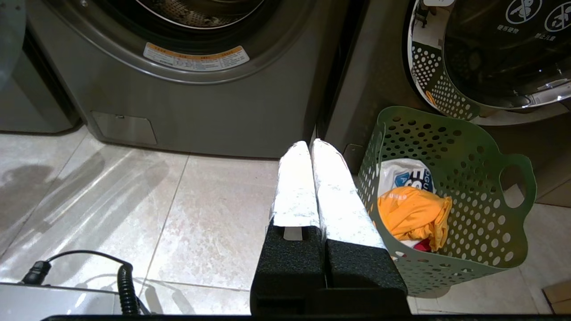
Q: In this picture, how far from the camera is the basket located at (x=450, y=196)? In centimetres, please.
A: Around 77.4 centimetres.
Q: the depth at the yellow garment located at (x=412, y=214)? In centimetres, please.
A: Around 70.9 centimetres.
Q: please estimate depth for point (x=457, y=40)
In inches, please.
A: Around 22.4 inches.
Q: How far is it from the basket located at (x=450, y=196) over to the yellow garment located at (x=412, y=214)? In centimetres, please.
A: Around 15.1 centimetres.
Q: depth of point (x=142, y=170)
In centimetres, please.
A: Around 85.9 centimetres.
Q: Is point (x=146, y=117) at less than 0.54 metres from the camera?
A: No.
